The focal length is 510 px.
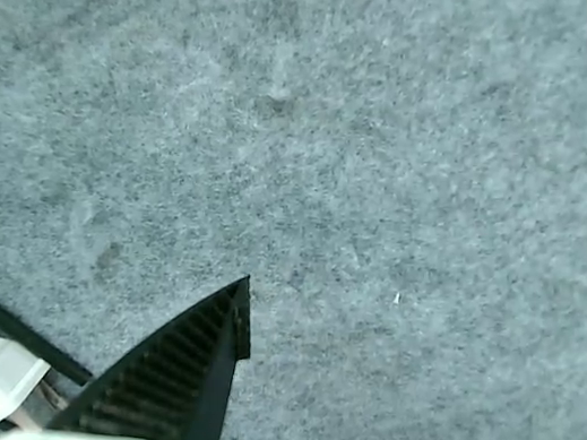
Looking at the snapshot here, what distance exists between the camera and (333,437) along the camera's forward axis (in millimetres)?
176

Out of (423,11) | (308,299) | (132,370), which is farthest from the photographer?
(308,299)

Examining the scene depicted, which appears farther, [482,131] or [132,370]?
[482,131]

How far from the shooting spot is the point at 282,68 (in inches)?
5.10

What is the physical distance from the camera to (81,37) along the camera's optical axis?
12.8cm

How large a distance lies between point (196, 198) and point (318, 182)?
35 mm

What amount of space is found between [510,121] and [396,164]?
3.0 centimetres

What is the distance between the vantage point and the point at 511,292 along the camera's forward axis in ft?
0.502

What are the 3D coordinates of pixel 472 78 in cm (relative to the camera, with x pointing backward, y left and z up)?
(-13.0, -4.4, 3.5)

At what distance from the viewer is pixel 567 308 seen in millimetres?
155

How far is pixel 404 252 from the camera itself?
0.149 m

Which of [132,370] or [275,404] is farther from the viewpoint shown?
[275,404]

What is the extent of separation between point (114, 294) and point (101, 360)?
27mm

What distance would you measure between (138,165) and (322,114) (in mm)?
53

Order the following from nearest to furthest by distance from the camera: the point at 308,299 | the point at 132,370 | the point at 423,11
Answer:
the point at 132,370 → the point at 423,11 → the point at 308,299

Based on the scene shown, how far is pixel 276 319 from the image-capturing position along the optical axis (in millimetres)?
160

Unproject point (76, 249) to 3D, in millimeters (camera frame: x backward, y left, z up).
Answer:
(-153, 66, -9)

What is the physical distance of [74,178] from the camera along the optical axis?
14.4 centimetres

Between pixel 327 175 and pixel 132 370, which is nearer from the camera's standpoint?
pixel 132 370

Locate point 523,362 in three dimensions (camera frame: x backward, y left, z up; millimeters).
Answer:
(-162, -70, -43)

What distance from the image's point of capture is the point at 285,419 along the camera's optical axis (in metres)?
0.174

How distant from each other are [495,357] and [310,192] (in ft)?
0.255

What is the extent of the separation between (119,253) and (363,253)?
0.239ft
